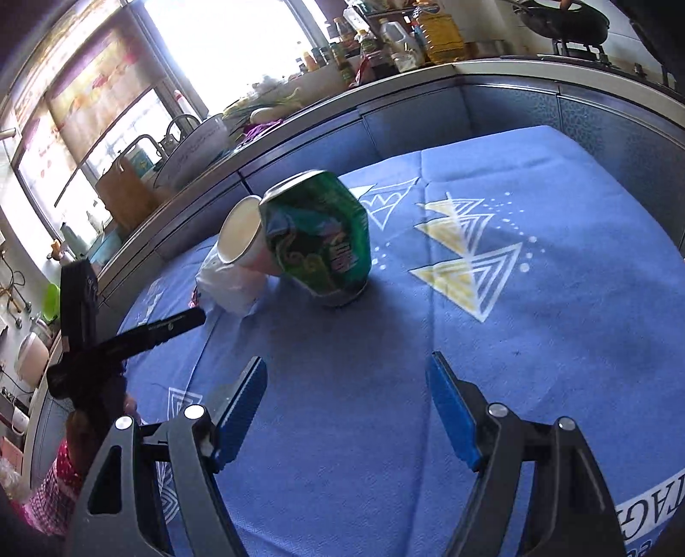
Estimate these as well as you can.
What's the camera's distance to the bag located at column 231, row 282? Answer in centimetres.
26.3 cm

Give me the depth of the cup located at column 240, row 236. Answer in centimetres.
24.1 cm

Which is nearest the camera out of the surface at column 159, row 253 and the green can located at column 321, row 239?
the green can located at column 321, row 239

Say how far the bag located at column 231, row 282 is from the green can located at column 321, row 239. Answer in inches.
5.0 in

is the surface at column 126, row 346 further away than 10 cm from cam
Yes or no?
yes

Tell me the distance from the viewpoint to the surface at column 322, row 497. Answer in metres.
0.129 m

